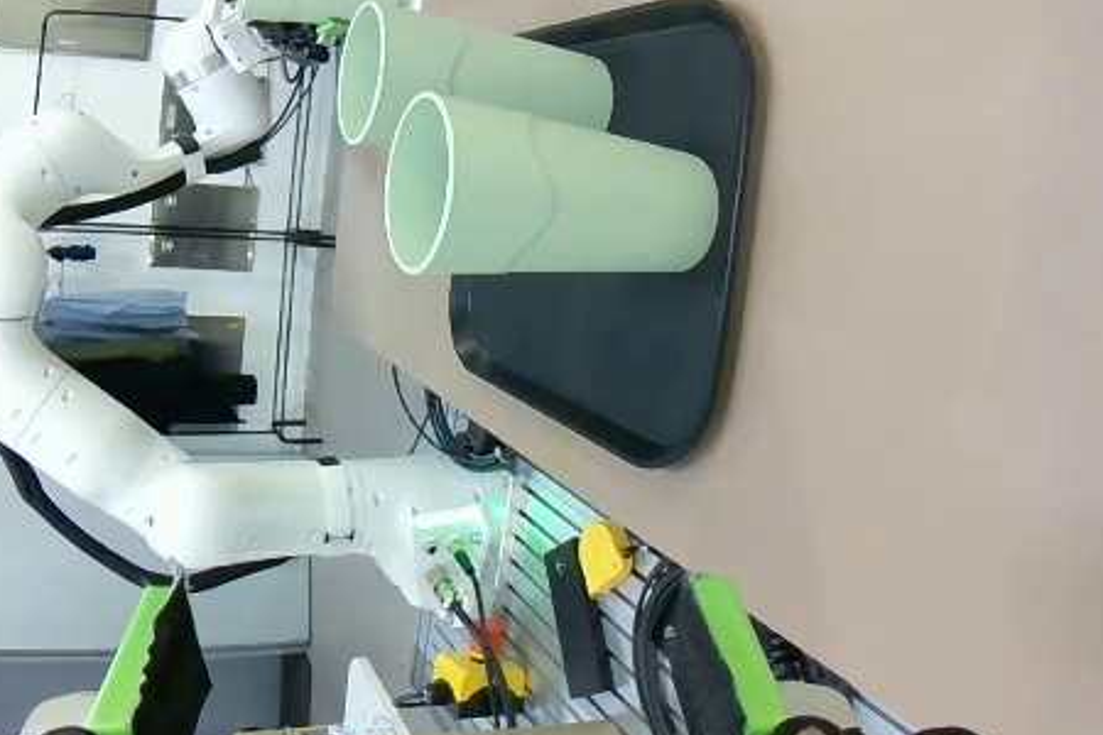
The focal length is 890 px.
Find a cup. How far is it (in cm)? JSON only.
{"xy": [400, 55], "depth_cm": 47.1}
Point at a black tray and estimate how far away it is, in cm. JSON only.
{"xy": [614, 354], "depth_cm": 53.6}
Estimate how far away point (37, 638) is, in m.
4.271
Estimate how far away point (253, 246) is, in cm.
429.5
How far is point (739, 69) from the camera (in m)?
0.413
